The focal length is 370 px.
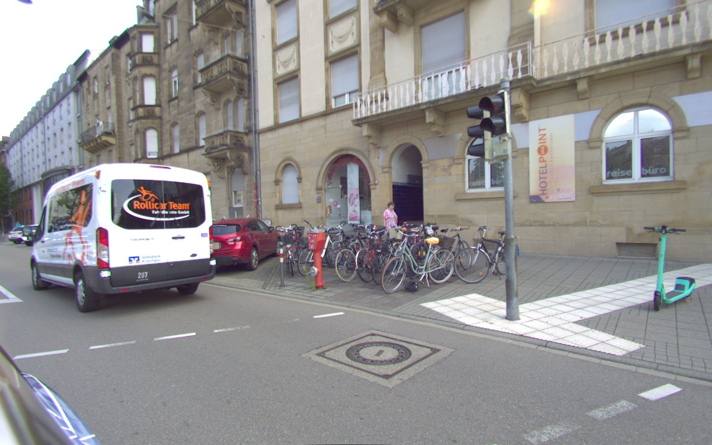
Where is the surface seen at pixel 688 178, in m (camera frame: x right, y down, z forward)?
(7.48, -0.91, 8.18)

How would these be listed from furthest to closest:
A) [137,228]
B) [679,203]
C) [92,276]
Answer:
[679,203], [92,276], [137,228]

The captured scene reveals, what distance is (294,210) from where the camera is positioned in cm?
1685

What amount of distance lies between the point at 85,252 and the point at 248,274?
4336 millimetres

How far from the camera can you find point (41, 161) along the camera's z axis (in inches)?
2078

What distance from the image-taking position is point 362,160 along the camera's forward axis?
14.2 meters

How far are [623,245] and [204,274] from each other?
959 centimetres

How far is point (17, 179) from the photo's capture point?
6630cm

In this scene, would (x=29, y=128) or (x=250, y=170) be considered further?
(x=29, y=128)

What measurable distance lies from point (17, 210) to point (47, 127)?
27.7 metres

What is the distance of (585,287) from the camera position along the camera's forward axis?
6.53 metres

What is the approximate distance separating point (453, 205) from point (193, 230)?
324 inches

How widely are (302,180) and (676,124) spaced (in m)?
12.5

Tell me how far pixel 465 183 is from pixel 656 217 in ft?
15.6

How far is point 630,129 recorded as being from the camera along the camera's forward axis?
29.6ft

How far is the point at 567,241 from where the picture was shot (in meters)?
9.75

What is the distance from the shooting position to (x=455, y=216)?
11773 millimetres

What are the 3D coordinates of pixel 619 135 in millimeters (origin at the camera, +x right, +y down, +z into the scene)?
(6643, -2065, 9148)

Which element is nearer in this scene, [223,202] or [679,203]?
[223,202]

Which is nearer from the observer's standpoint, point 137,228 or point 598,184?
point 137,228

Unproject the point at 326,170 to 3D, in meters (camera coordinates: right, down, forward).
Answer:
(-1.01, -2.10, 15.57)

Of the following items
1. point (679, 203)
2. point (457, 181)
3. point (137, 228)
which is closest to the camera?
point (137, 228)

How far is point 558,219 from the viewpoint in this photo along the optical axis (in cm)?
987
